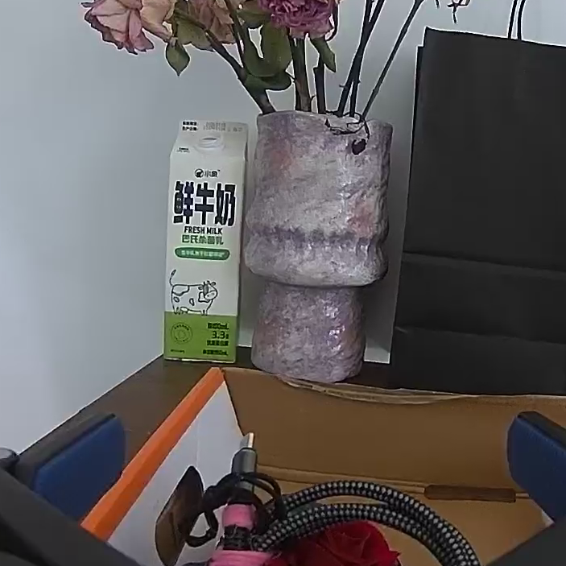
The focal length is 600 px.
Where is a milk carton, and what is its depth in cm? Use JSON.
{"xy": [208, 157], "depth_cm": 54.6}
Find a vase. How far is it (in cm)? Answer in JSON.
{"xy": [316, 222], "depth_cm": 50.2}
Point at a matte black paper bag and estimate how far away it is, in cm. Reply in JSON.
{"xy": [548, 186], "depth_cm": 48.0}
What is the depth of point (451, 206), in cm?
49.6
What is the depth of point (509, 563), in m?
0.07
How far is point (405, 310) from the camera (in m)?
0.51
